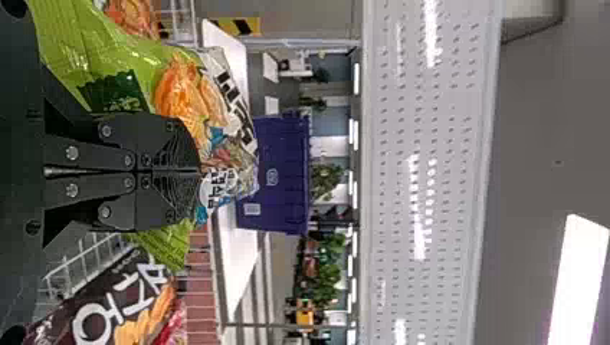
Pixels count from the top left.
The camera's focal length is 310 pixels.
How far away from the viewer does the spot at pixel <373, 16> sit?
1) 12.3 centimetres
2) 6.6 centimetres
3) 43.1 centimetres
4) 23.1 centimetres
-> 3)
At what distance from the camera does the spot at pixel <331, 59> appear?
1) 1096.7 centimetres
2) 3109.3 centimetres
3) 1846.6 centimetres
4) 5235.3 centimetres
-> 1)
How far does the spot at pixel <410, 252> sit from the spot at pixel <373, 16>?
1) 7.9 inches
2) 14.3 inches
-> 2)
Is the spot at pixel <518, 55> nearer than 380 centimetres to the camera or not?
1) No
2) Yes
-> 2)
